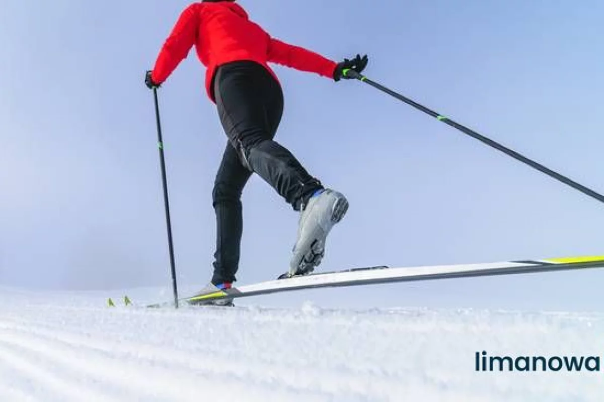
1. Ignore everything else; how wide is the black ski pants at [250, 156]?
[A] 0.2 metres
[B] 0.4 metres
B
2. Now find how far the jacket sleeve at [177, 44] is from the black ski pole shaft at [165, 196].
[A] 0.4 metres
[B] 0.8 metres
B
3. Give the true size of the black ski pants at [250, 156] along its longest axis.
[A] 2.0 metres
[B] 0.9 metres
B
